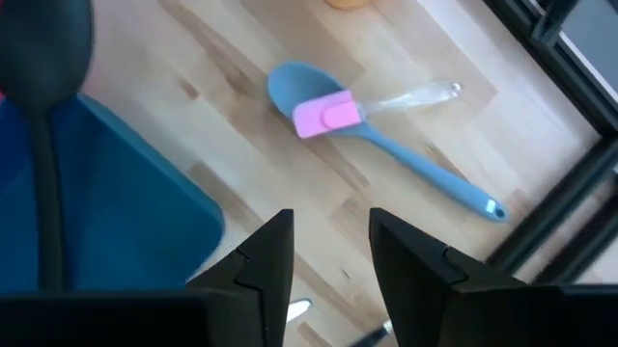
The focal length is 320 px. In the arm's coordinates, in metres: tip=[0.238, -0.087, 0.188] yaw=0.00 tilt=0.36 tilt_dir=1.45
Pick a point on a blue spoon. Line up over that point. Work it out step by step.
Blue spoon: pixel (387, 145)
Spot straight below the gripper: (309, 188)
Error right in the picture ≈ 0.075 m
Error up in the picture ≈ 0.043 m
Picture right, in the arm's axes = (cos(yaw), sin(yaw)) = (cos(0.00), sin(0.00)) = (1.000, 0.000)
Picture up, in the arm's axes = (-sin(yaw), cos(yaw)) = (0.000, 1.000)
Move = error right × picture right + error up × picture up = 0.075 × (1.000, 0.000) + 0.043 × (0.000, 1.000) = (0.075, 0.043) m
New position = tip + move = (0.238, -0.087) + (0.075, 0.043) = (0.313, -0.044) m
Distance to move = √(0.075² + 0.043²) = 0.086 m
Lined up before moving (within 0.02 m)? 0.086 ≥ 0.02, so no
